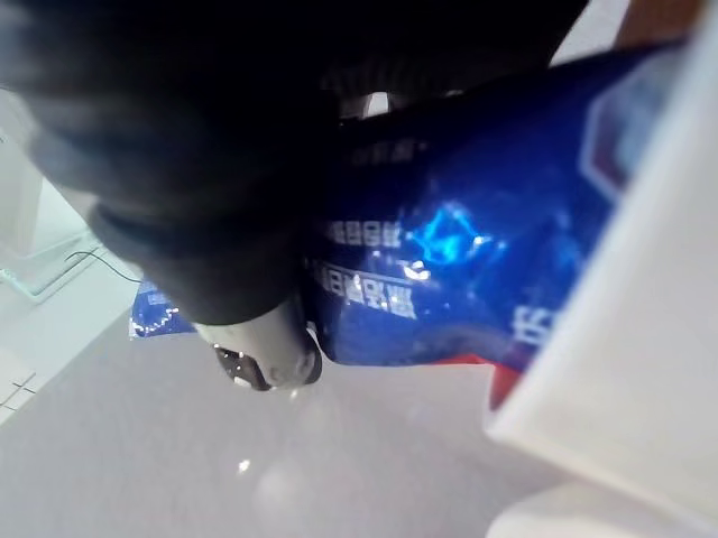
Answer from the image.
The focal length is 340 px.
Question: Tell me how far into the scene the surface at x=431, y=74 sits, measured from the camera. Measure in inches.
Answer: Looks like 2.6 inches.

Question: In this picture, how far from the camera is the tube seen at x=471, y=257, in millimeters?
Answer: About 59 millimeters.

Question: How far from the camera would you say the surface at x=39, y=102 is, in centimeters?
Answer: Looks like 4.7 centimeters.

